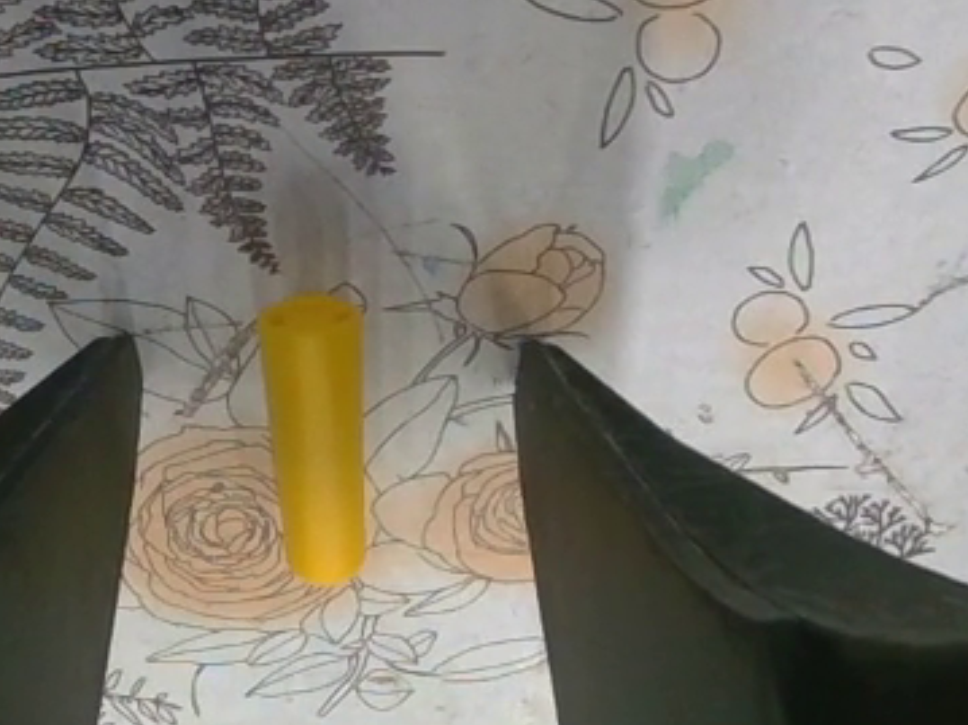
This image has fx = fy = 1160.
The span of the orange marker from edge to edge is 0.01 meters.
